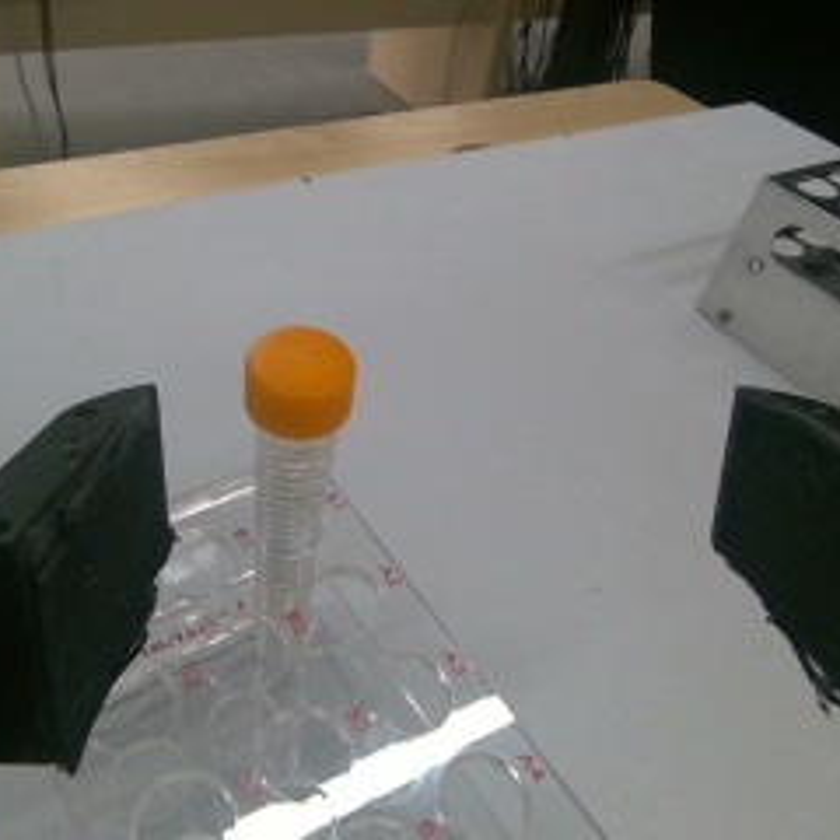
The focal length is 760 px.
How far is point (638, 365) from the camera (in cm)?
34.8
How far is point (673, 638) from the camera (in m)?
0.248
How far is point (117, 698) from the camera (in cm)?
14.4
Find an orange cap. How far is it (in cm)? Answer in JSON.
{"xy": [299, 358], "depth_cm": 14.1}
